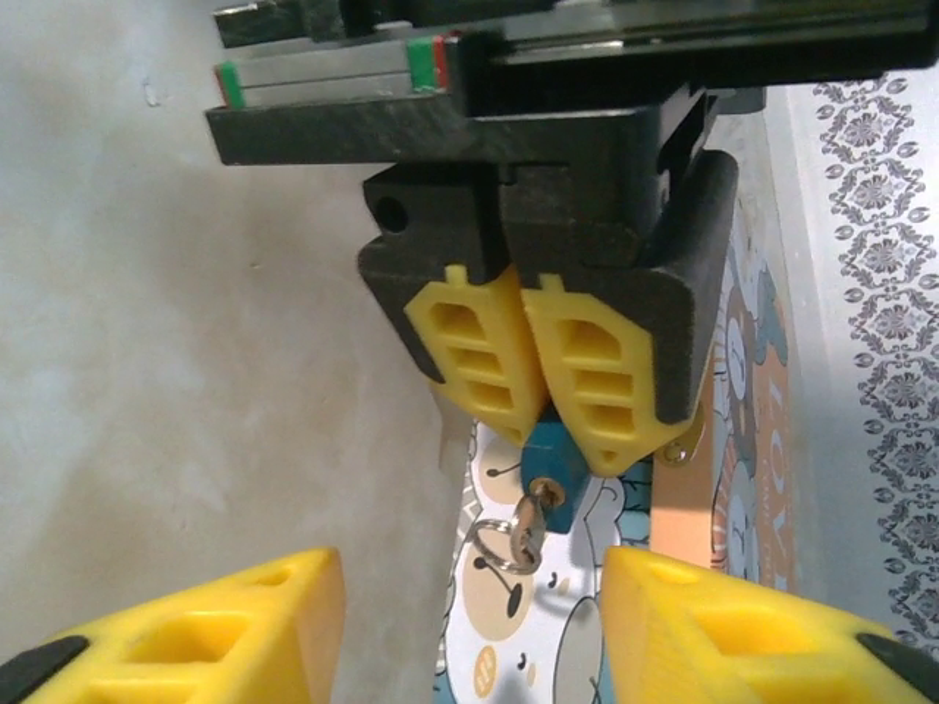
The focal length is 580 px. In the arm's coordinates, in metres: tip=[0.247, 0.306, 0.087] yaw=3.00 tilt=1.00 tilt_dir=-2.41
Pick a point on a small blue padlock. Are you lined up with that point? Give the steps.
Small blue padlock: at (555, 453)
Spot straight below the gripper: (255, 550)
Error right in the image ≈ 0.024 m
Error up in the image ≈ 0.021 m
Image right, in the arm's axes = (cos(yaw), sin(yaw)) = (cos(3.00), sin(3.00)) = (-0.990, 0.141)
Image up, in the arm's axes = (-sin(yaw), cos(yaw)) = (-0.141, -0.990)
Move = error right × image right + error up × image up = 0.024 × (-0.990, 0.141) + 0.021 × (-0.141, -0.990) = (-0.027, -0.017) m
Target = tip + move = (0.247, 0.306) + (-0.027, -0.017) = (0.220, 0.289) m
Length of the move = √((-0.027)² + (-0.017)²) = 0.032 m
Lined up (within 0.02 m)? 0.032 ≥ 0.02, so no
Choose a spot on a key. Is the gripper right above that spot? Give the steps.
Key: at (527, 517)
Spot straight below the gripper: (255, 550)
Error right in the image ≈ 0.023 m
Error up in the image ≈ 0.008 m
Image right, in the arm's axes = (cos(yaw), sin(yaw)) = (cos(3.00), sin(3.00)) = (-0.990, 0.141)
Image up, in the arm's axes = (-sin(yaw), cos(yaw)) = (-0.141, -0.990)
Move = error right × image right + error up × image up = 0.023 × (-0.990, 0.141) + 0.008 × (-0.141, -0.990) = (-0.024, -0.005) m
Target = tip + move = (0.247, 0.306) + (-0.024, -0.005) = (0.223, 0.301) m
Length of the move = √((-0.024)² + (-0.005)²) = 0.025 m
Lined up (within 0.02 m)? 0.025 ≥ 0.02, so no
